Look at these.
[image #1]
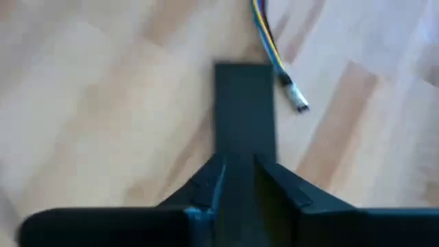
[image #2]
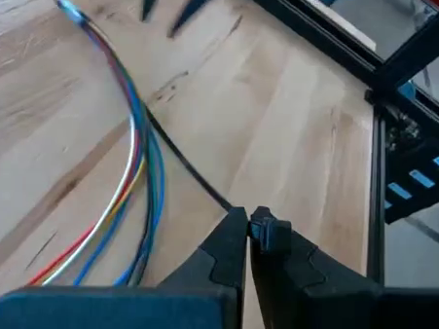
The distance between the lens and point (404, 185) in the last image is 55 cm.
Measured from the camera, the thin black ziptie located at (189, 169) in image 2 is 24 cm away.
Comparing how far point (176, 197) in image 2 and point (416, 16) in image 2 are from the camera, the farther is point (416, 16) in image 2.
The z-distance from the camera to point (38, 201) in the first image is 16 cm.
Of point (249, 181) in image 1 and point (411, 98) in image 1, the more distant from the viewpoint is point (411, 98) in image 1.
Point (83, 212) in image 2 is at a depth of 19 cm.
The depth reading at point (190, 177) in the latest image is 24 cm.
